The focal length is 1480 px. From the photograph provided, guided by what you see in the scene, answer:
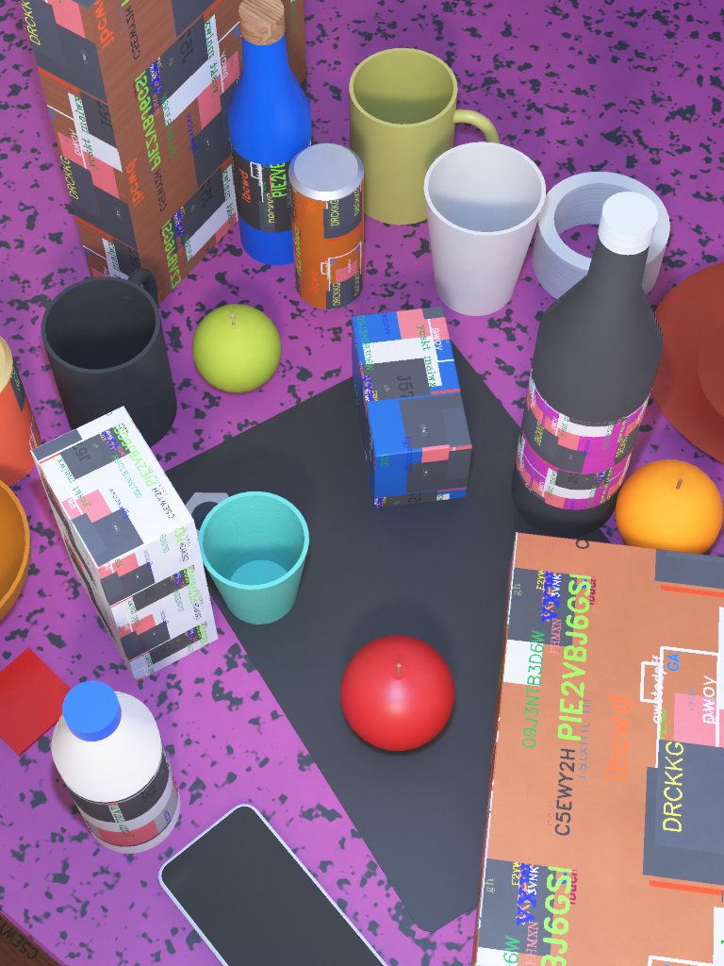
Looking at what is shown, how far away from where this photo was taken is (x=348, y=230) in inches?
41.88

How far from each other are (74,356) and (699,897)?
0.564m

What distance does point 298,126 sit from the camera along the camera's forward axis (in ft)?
3.434

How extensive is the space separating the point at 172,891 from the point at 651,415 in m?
0.482

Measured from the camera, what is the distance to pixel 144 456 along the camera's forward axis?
2.888 ft

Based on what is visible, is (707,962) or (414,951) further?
(414,951)

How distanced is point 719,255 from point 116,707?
0.632 metres

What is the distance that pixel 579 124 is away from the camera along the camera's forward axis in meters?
1.238

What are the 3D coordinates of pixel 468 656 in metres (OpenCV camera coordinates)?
(0.072, 0.116, 0.997)

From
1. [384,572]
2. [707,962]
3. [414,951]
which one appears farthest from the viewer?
[384,572]

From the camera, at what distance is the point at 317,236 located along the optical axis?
106.3 centimetres

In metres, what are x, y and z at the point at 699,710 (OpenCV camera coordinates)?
(0.209, 0.141, 0.921)

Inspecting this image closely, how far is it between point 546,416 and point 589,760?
0.701 feet

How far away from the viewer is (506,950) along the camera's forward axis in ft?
2.782

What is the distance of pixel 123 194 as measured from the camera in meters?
1.024

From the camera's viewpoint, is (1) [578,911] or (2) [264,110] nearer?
(1) [578,911]

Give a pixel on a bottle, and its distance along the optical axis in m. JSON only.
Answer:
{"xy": [266, 133], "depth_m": 1.040}

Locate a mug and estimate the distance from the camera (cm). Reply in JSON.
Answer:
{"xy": [109, 340], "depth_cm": 108.4}

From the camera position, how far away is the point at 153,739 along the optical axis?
0.838 metres
